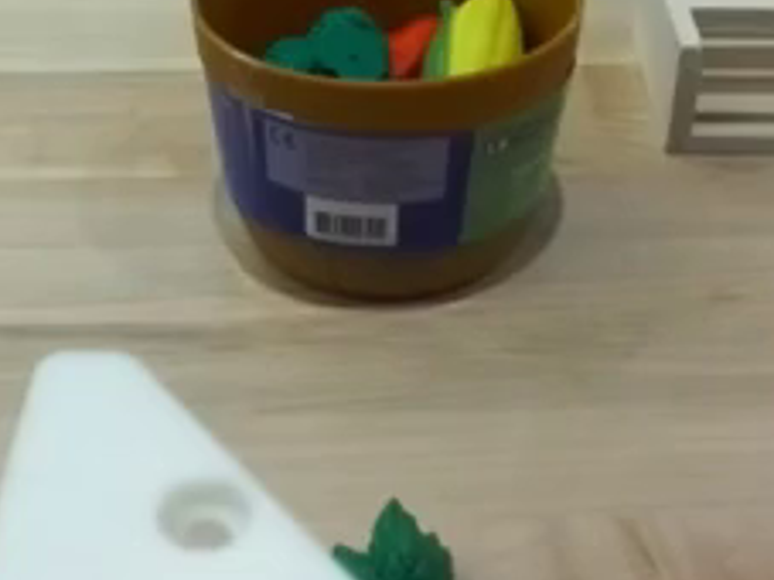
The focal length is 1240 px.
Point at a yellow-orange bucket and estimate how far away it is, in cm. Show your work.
Position in the image: (387, 104)
Endpoints: (213, 107), (564, 107)
Size in pixels = 564 - 213 = 351 px
Real size ~ 12.0 cm
Depth = focal length * real size / size in pixels = 1240 * 12.0 / 351 = 42.4 cm
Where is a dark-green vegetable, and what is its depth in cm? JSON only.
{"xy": [397, 574], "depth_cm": 32.7}
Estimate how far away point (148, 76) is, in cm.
58.9
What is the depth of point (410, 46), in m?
0.475
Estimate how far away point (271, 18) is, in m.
0.492
